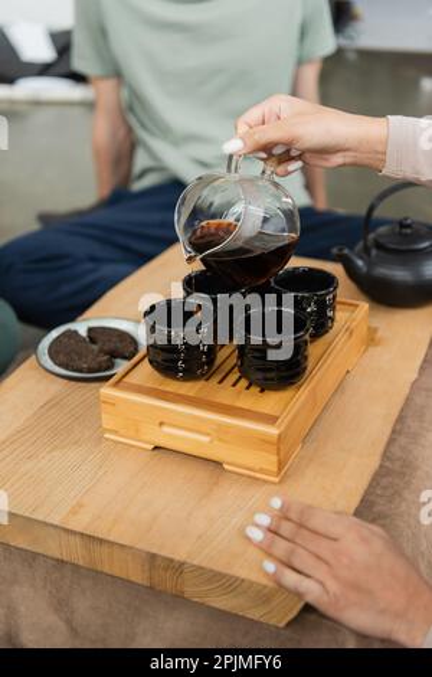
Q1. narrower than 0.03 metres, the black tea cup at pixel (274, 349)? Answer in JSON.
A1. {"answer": false}

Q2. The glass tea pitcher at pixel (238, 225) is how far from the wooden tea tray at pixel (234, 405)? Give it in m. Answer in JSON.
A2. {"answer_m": 0.17}

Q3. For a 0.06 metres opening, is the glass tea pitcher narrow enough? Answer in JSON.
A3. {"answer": false}

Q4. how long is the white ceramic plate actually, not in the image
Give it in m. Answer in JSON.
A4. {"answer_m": 0.11}

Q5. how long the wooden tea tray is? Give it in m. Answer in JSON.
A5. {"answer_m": 0.25}

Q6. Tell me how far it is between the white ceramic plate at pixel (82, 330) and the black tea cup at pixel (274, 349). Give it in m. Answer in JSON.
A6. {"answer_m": 0.30}

